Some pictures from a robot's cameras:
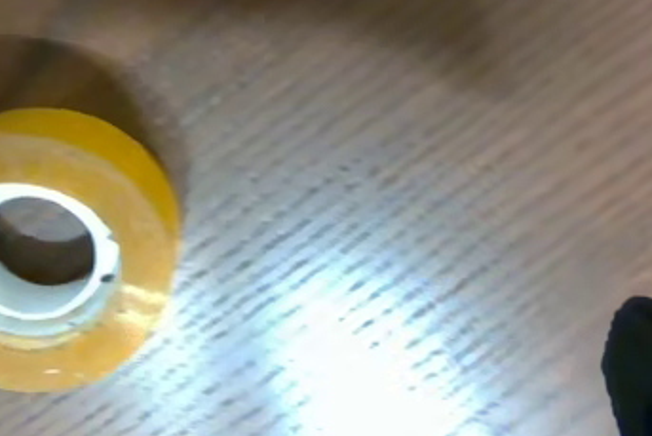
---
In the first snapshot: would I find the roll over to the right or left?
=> left
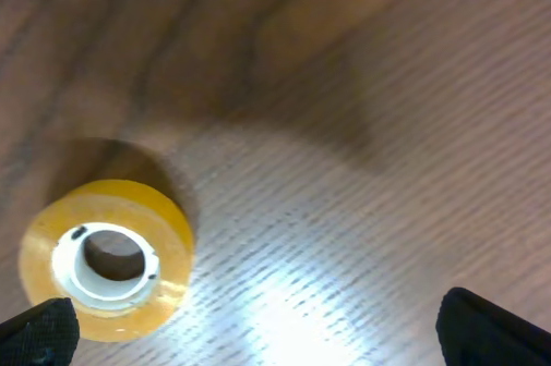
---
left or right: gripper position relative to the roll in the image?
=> right
